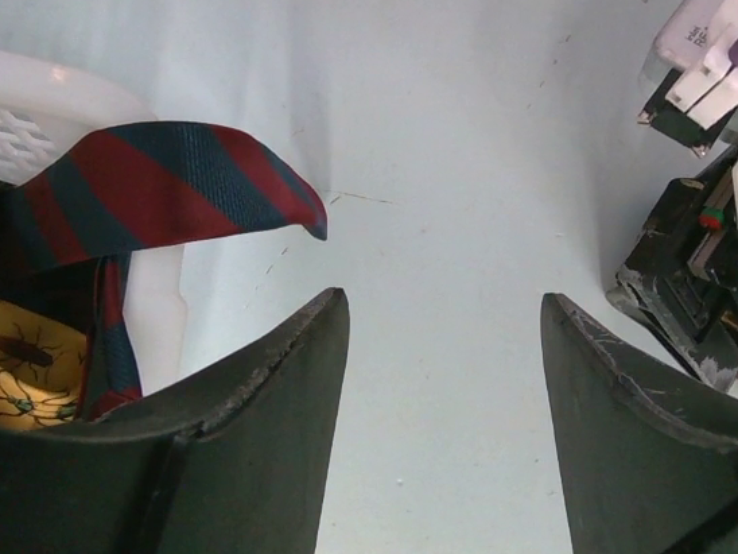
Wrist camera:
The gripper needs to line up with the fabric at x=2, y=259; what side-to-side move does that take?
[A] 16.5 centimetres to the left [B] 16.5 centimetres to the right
[A] 16.5 centimetres to the left
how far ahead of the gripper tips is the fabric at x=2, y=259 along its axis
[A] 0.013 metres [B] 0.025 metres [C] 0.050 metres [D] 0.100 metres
[C] 0.050 metres
